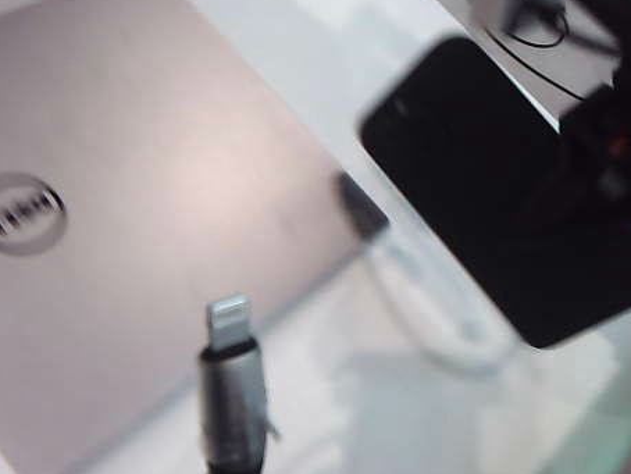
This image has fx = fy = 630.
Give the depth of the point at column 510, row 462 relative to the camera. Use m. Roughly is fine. 0.34 metres
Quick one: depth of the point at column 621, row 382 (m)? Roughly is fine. 0.39 metres
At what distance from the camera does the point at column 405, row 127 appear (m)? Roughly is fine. 0.34 metres
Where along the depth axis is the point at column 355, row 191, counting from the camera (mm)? 368 millimetres
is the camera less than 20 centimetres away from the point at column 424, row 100 no
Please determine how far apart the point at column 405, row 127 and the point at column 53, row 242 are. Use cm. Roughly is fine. 19 centimetres
